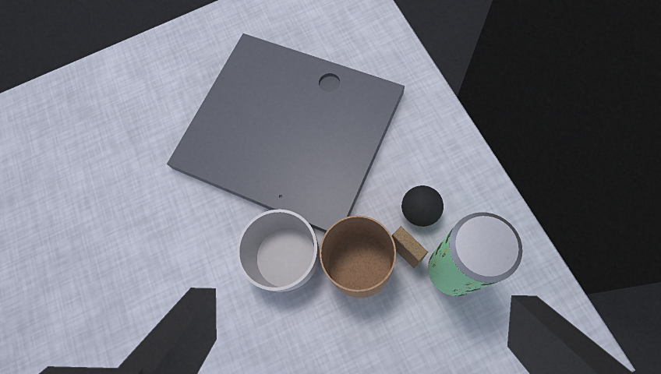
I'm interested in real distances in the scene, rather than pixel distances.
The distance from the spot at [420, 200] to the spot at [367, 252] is 0.08 m.
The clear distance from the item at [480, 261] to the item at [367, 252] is 0.04 m.
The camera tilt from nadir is 19°.
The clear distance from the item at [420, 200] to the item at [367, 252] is 0.03 m.
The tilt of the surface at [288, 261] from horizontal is 0°.
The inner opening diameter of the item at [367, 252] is 0.06 m.
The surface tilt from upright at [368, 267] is 90°.
